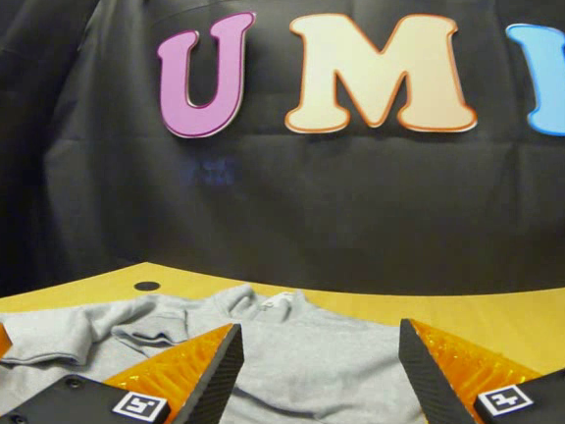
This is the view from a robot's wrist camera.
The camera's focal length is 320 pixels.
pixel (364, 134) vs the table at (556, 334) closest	The table at (556, 334)
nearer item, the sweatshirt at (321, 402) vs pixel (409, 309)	The sweatshirt at (321, 402)
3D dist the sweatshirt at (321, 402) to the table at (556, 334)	37.0 centimeters
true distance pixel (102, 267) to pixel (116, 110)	52.5 centimeters
